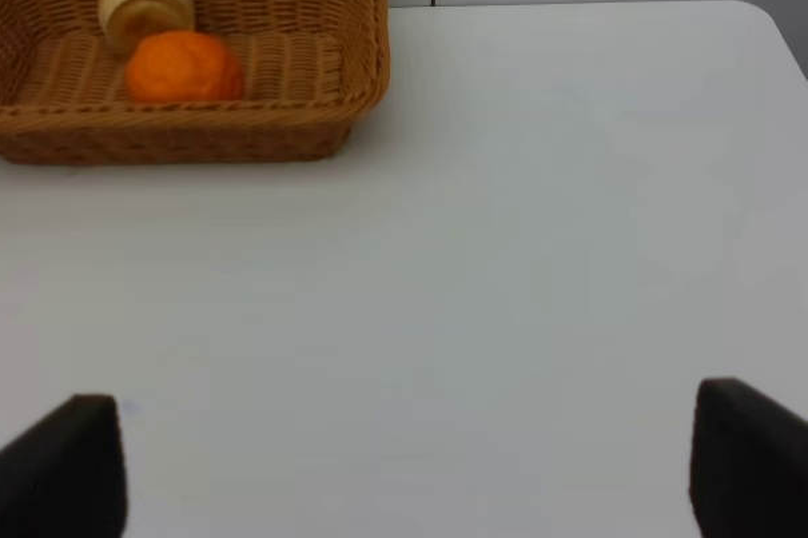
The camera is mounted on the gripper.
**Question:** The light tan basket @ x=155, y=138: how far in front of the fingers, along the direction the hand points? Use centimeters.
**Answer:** 39.2

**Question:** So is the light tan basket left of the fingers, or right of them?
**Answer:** left

